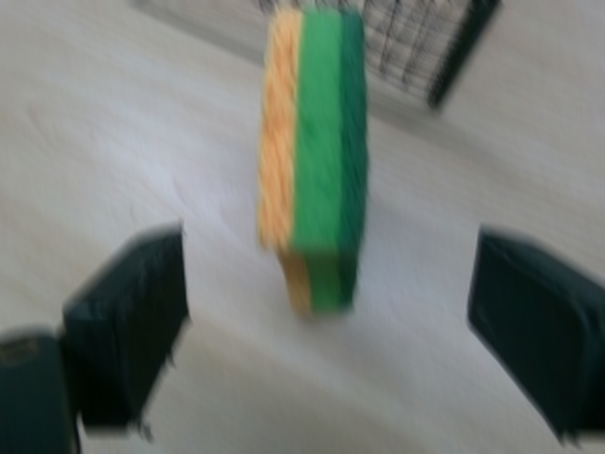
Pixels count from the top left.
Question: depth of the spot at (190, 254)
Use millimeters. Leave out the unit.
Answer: 195

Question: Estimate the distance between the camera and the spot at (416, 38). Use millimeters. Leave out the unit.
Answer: 224

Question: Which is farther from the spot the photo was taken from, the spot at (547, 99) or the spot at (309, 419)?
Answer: spot at (547, 99)

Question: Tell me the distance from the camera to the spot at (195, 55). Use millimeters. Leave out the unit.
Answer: 229

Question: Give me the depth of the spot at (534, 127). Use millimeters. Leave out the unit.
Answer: 206

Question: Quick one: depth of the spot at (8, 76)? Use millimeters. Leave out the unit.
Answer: 230

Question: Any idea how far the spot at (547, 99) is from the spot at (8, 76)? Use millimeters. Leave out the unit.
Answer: 295

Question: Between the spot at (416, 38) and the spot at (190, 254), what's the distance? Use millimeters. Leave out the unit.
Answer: 166

